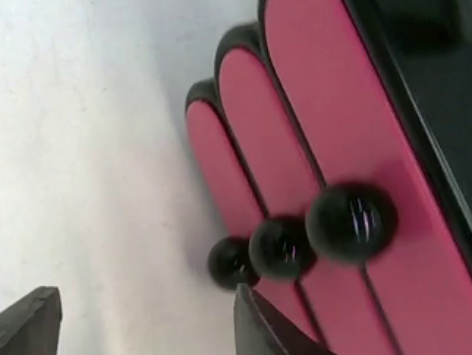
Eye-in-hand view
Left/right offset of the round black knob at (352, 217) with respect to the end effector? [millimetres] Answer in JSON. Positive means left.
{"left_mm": -66}
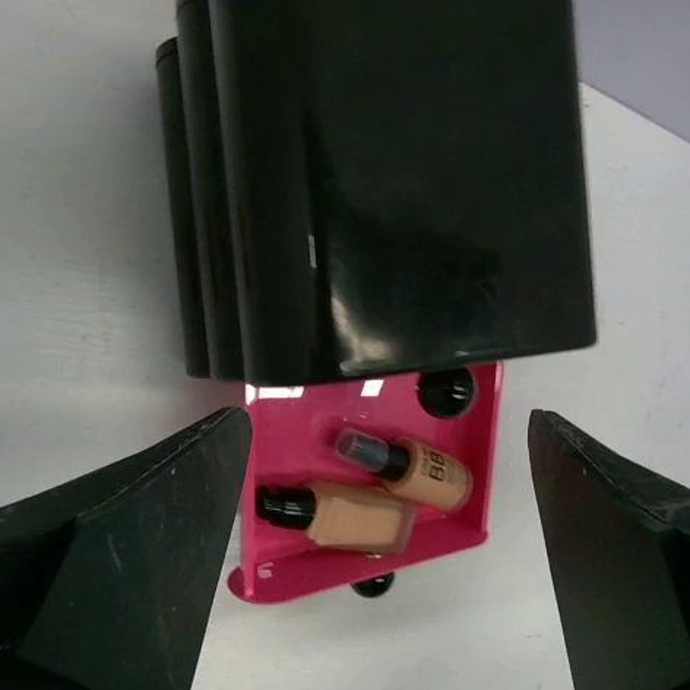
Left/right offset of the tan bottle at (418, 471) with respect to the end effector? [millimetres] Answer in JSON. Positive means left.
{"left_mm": -12}
